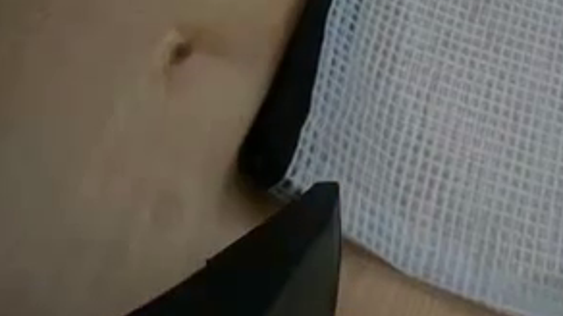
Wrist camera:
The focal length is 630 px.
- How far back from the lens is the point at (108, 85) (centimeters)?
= 12.9
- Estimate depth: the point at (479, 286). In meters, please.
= 0.141
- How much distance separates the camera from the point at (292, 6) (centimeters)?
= 15.3
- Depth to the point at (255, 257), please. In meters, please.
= 0.078
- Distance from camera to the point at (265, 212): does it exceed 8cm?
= yes
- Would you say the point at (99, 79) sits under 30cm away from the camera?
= yes
